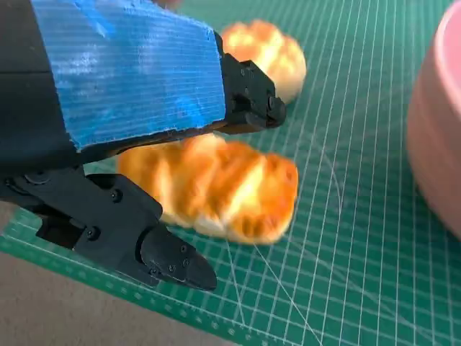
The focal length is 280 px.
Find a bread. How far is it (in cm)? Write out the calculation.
Location: (260, 42)
Opposite edges: (234, 24), (302, 82)
Apparent span = sqrt((302 - 234)**2 + (82 - 24)**2) = 89 px
Physical span ~ 7.0 cm
Distance = focal length * physical span / apparent span = 280 * 7.0 / 89 = 22.0 cm
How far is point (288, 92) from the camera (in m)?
0.220
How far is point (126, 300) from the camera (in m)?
0.162
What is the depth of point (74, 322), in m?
0.156
